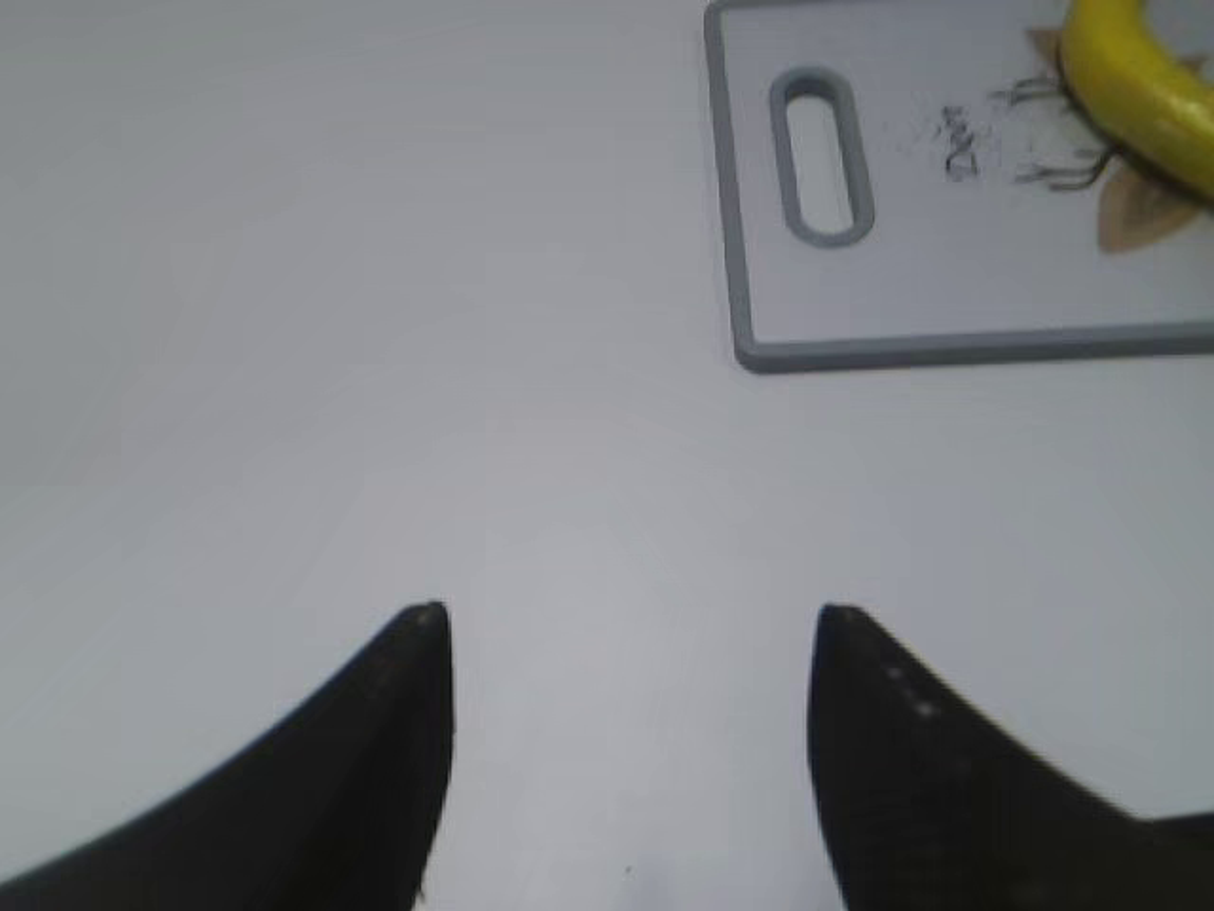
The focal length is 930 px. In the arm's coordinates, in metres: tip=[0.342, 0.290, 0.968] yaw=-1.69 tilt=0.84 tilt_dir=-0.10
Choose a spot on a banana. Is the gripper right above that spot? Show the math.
Banana: pixel (1135, 90)
Where the gripper would land: (633, 829)
Error right in the image ~ 0.217 m
Error up in the image ~ 0.292 m
Image right, in the arm's axes = (cos(yaw), sin(yaw)) = (cos(-1.69), sin(-1.69)) = (-0.119, -0.993)
Image up, in the arm's axes = (-sin(yaw), cos(yaw)) = (0.993, -0.119)
Move = error right * image right + error up * image up = 0.217 * (-0.119, -0.993) + 0.292 * (0.993, -0.119) = (0.264, -0.250) m
Goal = tip + move = (0.342, 0.290) + (0.264, -0.250) = (0.606, 0.040) m
Length of the move = sqrt(0.264**2 + (-0.250)**2) = 0.364 m
Lined up (within 0.02 m)? 0.364 >= 0.02, so no
